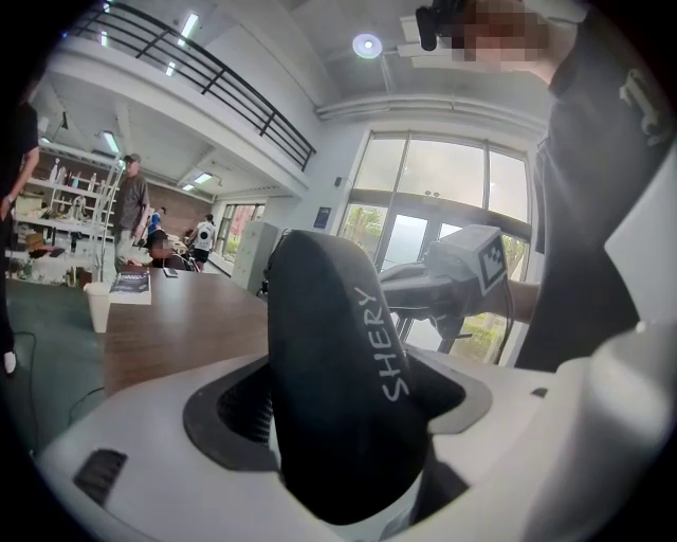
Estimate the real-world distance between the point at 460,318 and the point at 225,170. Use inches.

About 197.6 inches.

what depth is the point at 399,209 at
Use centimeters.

About 276.1 centimeters.

